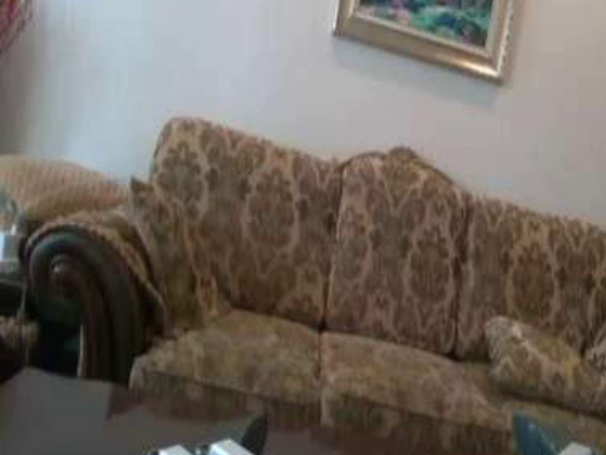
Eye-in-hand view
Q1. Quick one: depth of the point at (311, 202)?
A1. Around 208.9 centimeters

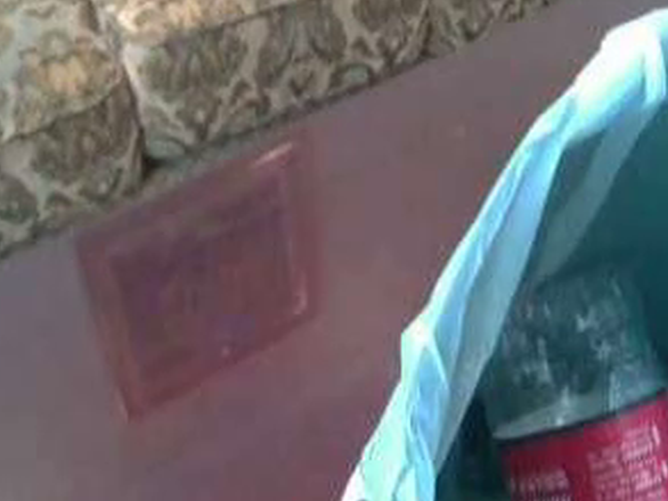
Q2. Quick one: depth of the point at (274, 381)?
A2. Around 63.6 centimeters

